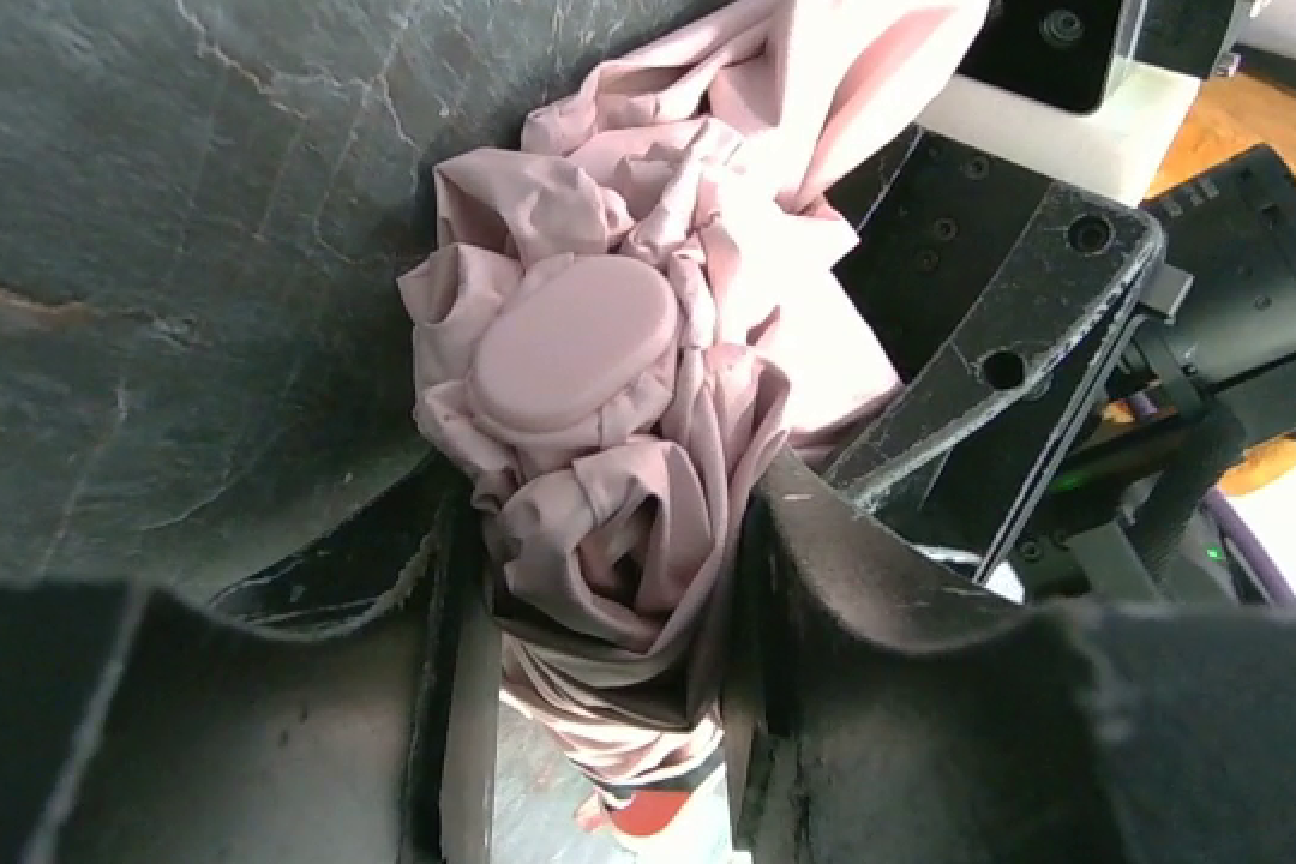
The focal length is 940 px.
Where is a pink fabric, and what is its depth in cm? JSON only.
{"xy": [637, 322], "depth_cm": 10.9}
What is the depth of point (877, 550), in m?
0.09
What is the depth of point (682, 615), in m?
0.11
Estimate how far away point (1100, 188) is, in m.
0.21
